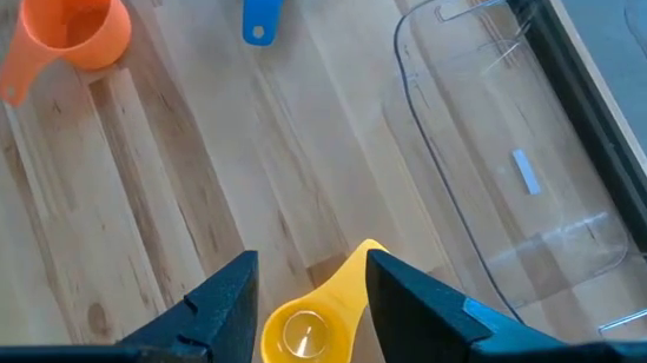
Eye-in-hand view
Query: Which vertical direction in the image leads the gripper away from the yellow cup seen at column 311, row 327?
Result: Up.
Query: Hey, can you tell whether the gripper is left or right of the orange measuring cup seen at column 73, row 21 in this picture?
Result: Right.
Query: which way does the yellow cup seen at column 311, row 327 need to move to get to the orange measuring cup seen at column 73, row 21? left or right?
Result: Left.
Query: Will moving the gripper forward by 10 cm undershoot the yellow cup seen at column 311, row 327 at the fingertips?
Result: Yes.
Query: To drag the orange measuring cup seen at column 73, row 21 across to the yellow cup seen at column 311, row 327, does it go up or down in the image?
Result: Down.
